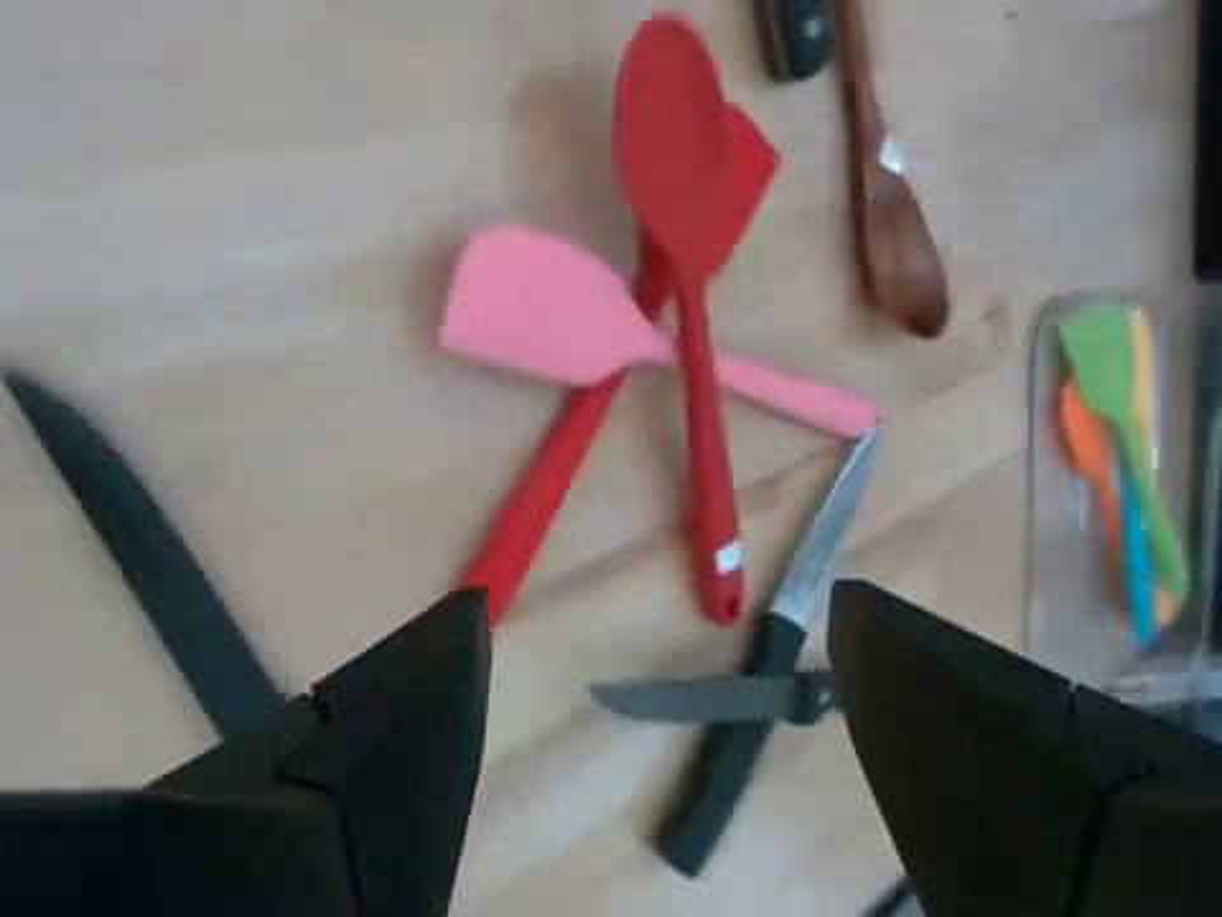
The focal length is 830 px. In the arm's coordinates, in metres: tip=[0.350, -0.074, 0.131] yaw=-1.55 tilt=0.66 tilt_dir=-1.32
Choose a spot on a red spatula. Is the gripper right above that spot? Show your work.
Red spatula: at (686, 304)
Going straight down, the gripper lands at: (307, 455)
Gap right in the picture: about 0.111 m
Gap up in the picture: about 0.038 m
Picture right, in the arm's axes = (cos(yaw), sin(yaw)) = (cos(-1.55), sin(-1.55)) = (0.021, -1.000)
Picture up, in the arm's axes = (-sin(yaw), cos(yaw)) = (1.000, 0.021)
Move = gap right * picture right + gap up * picture up = 0.111 * (0.021, -1.000) + 0.038 * (1.000, 0.021) = (0.040, -0.110) m
Target = tip + move = (0.350, -0.074) + (0.040, -0.110) = (0.390, -0.184) m
Length of the move = sqrt(0.040^2 + (-0.110)^2) = 0.117 m
Lined up (within 0.02 m)? 0.117 >= 0.02, so no
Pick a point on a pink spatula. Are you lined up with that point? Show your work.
Pink spatula: at (548, 304)
Going straight down, the gripper lands at: (307, 455)
Gap right in the picture: about 0.067 m
Gap up in the picture: about 0.038 m
Picture right, in the arm's axes = (cos(yaw), sin(yaw)) = (cos(-1.55), sin(-1.55)) = (0.021, -1.000)
Picture up, in the arm's axes = (-sin(yaw), cos(yaw)) = (1.000, 0.021)
Move = gap right * picture right + gap up * picture up = 0.067 * (0.021, -1.000) + 0.038 * (1.000, 0.021) = (0.039, -0.066) m
Target = tip + move = (0.350, -0.074) + (0.039, -0.066) = (0.389, -0.140) m
Length of the move = sqrt(0.039^2 + (-0.066)^2) = 0.077 m
Lined up (within 0.02 m)? 0.077 >= 0.02, so no
